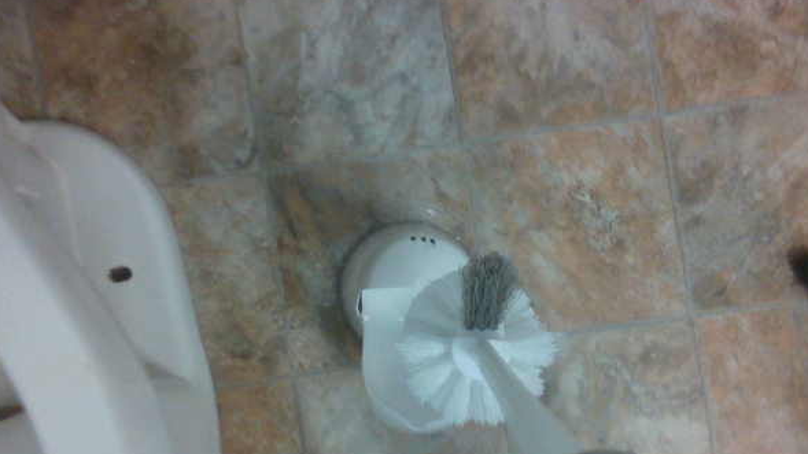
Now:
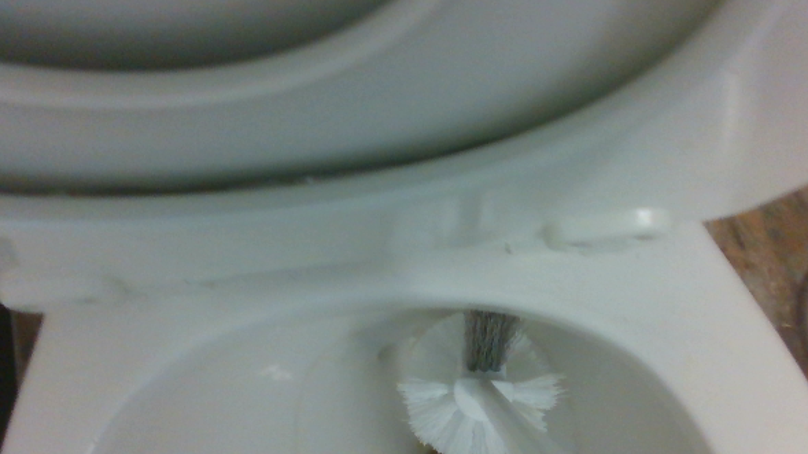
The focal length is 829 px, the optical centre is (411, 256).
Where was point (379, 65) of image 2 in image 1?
out of view
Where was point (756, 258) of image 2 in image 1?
[302, 241]
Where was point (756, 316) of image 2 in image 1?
[41, 287]
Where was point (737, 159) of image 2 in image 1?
out of view
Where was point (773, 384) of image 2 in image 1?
[48, 334]
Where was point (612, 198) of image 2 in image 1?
out of view
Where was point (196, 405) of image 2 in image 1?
out of view
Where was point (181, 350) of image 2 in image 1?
out of view
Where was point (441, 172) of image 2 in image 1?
out of view
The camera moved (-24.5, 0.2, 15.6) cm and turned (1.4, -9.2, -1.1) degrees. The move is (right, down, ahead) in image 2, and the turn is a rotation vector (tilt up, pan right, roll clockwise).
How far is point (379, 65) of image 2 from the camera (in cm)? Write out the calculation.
Match in image 1: out of view, so can't triangulate
Depth by eye ≈ 17.3 cm
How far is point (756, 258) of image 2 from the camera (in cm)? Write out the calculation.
Match in image 1: (302, 241)
Lens distortion: small
Without the rotation = (302, 241) rotated by (-1.4, 9.2, 1.1) degrees = (436, 261)
Disparity in x = 436 − 756 = -320 px
Pixels from centre = 436 − 411 = 25 px
Depth = (focal length × move right − pixels from centre × move ahead) / disparity = (829 × (-24.5) − 25 × 15.6) / (-320) = (-20310.5 − 390) / (-320) = -20700.5 / (-320) = 64.7 cm
